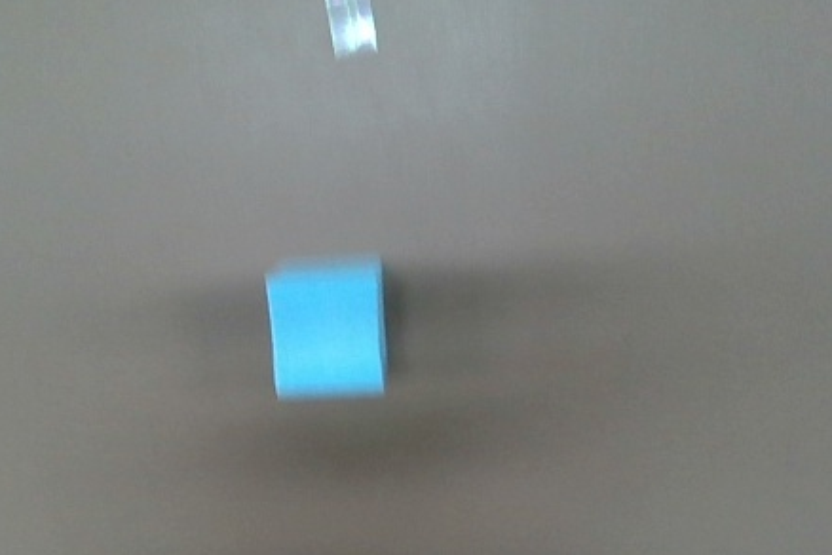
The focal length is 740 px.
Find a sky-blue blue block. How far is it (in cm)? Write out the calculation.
Position in the image: (323, 303)
Edge pixels: (272, 330), (382, 325)
Apparent span = √((382 - 272)² + (330 - 325)²) = 110 px
Actual span ≈ 5.7 cm
Depth = focal length × actual span / apparent span = 740 × 5.7 / 110 = 38.3 cm
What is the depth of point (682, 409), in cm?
44.0
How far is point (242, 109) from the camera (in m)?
0.406
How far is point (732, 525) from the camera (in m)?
0.459
